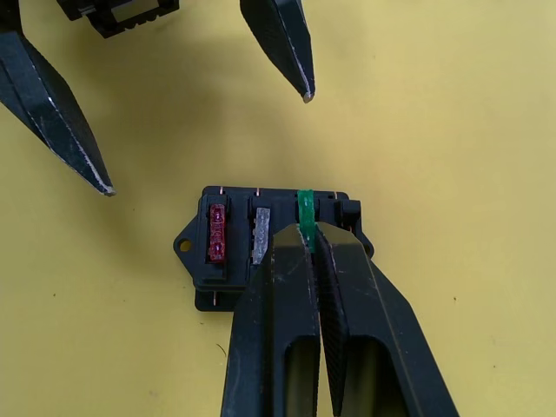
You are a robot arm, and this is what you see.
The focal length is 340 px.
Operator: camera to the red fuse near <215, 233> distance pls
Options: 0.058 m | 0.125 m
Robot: 0.125 m
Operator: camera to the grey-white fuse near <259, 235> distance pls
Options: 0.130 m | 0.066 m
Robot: 0.130 m
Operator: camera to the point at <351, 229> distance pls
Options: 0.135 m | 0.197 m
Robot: 0.135 m
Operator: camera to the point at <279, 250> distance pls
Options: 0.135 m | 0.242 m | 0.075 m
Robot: 0.075 m
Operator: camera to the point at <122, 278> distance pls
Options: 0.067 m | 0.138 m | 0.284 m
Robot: 0.138 m
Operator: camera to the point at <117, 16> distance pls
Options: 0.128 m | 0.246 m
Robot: 0.128 m
